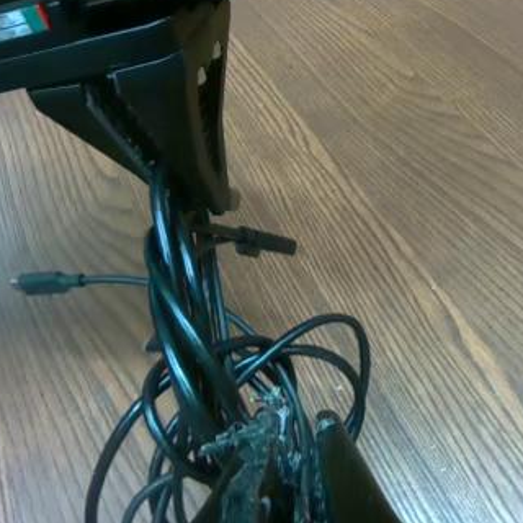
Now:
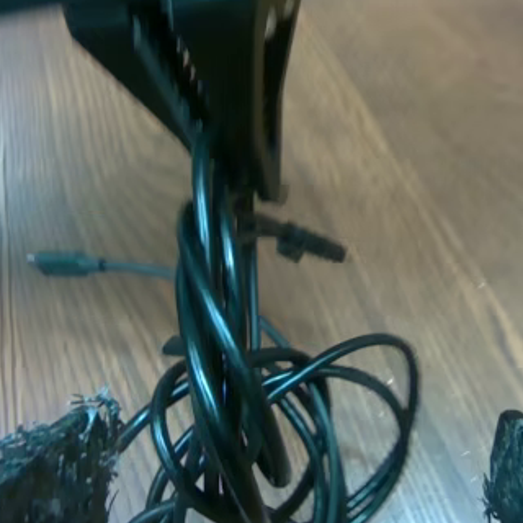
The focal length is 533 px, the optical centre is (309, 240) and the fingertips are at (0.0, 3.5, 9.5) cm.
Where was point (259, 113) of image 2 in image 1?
[201, 146]
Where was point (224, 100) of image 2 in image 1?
[170, 142]
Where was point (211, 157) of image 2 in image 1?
[166, 188]
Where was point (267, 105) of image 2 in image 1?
[208, 136]
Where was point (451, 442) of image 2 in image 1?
[418, 436]
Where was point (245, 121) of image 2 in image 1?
[191, 156]
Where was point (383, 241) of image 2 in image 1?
[337, 255]
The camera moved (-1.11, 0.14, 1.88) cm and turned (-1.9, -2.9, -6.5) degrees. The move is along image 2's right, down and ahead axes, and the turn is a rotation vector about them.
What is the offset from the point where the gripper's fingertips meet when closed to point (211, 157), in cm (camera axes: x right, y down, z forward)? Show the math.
In image 1: (166, 188)
Lens distortion: small
With the camera's turn undone = (166, 188) rotated by (1.9, 2.9, 6.5) degrees = (202, 157)
Disparity in x = 202 − 211 = -9 px, too small to triangulate
Depth ≈ 15.6 cm
Right of the camera = (x − centre x) × depth ÷ focal length = (211 − 309) × 15.6 ÷ 533 = -2.9 cm
Down from the camera = (y − centre y) × depth ÷ focal length = (157 − 240) × 15.6 ÷ 533 = -2.4 cm
From the fingertips = (right, down, depth) − fingertips = (-2.9, -2.4, 15.6) − (0.0, 3.5, 9.5) = (-2.9, -5.9, 6.1) cm
Is that point where the fingertips would close? no
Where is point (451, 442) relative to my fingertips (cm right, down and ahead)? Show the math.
In image 1: (418, 436)
Lens distortion: small
With the camera's turn undone = (418, 436) rotated by (1.9, 2.9, 6.5) degrees = (423, 431)
Disparity in x = 423 − 451 = -28 px
Pixels from centre = 423 − 309 = 114 px
Depth = (focal length × move right − pixels from centre × move ahead) ÷ disparity = (533 × (-1.11) − 114 × 1.88) ÷ (-28) = (-591.63 − 214.32) ÷ (-28) = -805.95 ÷ (-28) = 28.8 cm
Right of the camera = (x − centre x) × depth ÷ focal length = (451 − 309) × 28.8 ÷ 533 = 7.7 cm
Down from the camera = (y − centre y) × depth ÷ focal length = (442 − 240) × 28.8 ÷ 533 = 10.9 cm
From the fingertips = (right, down, depth) − fingertips = (7.7, 10.9, 28.8) − (0.0, 3.5, 9.5) = (7.7, 7.4, 19.3) cm
Is that point where the fingertips would close? no
